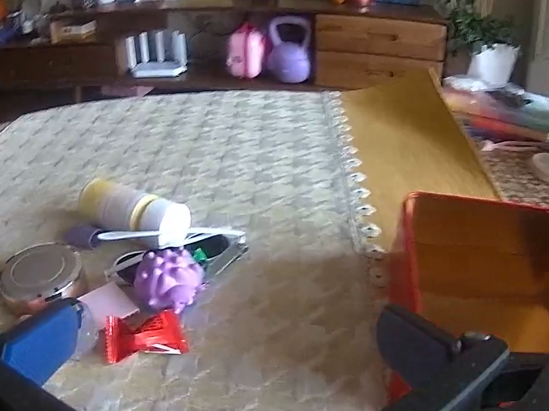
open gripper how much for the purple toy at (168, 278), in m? around 0.049 m
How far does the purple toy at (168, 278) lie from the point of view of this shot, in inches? around 12.9 in
